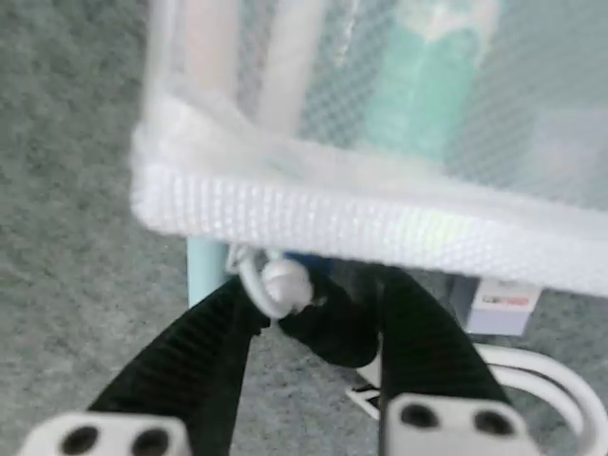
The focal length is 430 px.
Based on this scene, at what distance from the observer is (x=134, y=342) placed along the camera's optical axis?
140mm

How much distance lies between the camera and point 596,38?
8.9cm

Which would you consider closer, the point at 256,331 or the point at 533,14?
the point at 533,14

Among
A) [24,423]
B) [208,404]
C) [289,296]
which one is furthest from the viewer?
[24,423]

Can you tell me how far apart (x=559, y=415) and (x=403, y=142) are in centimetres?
11.3

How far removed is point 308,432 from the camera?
15.7 centimetres

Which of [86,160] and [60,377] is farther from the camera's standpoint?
[60,377]

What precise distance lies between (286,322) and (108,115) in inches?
2.63

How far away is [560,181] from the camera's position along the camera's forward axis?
104mm

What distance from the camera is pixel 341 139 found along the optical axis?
10.1 cm

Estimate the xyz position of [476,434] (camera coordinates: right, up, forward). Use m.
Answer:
(0.029, -0.035, 0.071)

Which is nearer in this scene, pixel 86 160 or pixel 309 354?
pixel 86 160

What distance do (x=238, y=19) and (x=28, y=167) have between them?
2.65 inches

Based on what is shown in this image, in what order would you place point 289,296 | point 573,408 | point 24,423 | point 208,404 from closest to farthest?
1. point 208,404
2. point 289,296
3. point 573,408
4. point 24,423

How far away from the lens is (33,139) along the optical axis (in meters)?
0.107

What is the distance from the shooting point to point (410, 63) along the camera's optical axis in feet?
0.306

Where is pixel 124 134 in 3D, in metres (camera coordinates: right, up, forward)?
(-0.042, 0.021, 0.105)

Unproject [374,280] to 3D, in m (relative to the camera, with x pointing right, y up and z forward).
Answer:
(0.021, -0.016, 0.121)

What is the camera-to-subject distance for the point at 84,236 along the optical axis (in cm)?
12.0

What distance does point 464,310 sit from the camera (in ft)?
0.383

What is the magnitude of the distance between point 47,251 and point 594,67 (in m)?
0.144

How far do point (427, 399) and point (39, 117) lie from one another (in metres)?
0.107

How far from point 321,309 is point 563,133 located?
70 millimetres
